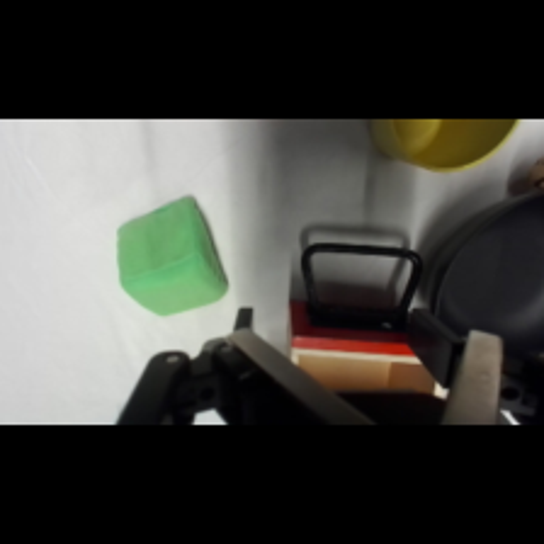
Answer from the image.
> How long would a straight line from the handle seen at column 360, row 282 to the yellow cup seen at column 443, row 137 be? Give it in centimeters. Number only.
14
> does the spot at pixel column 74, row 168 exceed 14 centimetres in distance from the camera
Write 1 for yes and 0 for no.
1
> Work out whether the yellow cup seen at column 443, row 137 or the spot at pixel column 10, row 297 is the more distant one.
spot at pixel column 10, row 297
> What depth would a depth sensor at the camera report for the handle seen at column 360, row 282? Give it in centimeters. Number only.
29
